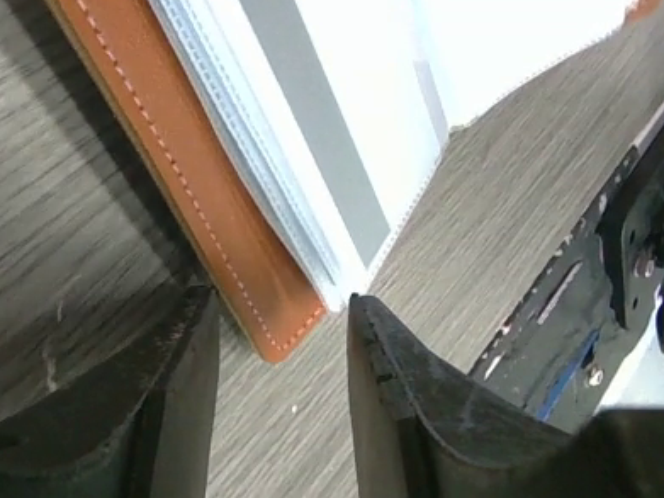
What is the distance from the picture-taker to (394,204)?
0.556ft

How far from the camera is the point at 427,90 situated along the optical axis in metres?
0.17

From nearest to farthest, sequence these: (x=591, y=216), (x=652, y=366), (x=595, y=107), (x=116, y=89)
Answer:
(x=116, y=89) → (x=595, y=107) → (x=591, y=216) → (x=652, y=366)

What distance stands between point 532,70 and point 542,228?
0.11 m

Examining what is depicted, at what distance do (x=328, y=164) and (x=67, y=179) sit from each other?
52 millimetres

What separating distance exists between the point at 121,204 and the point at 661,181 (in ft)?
0.94

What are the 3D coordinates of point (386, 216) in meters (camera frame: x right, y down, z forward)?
(0.012, -0.007, 0.168)

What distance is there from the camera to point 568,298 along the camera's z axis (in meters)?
0.31

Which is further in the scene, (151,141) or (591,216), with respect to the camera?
(591,216)

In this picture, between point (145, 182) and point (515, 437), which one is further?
point (145, 182)

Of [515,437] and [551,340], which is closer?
[515,437]

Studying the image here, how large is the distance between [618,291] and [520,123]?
130 mm

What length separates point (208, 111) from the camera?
4.95 inches

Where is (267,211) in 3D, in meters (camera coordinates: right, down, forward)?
(-0.013, -0.007, 0.142)

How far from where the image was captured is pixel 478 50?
17.2 cm

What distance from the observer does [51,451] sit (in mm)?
68

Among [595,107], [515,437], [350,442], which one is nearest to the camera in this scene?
[515,437]

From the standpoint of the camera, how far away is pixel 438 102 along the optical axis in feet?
0.58

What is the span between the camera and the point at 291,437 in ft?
0.61

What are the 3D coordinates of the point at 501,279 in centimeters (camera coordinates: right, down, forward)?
(5.8, 1.0, 26.0)

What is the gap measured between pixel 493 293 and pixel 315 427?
3.62 inches

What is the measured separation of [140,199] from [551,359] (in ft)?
0.73

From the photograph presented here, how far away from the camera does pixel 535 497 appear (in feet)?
0.15
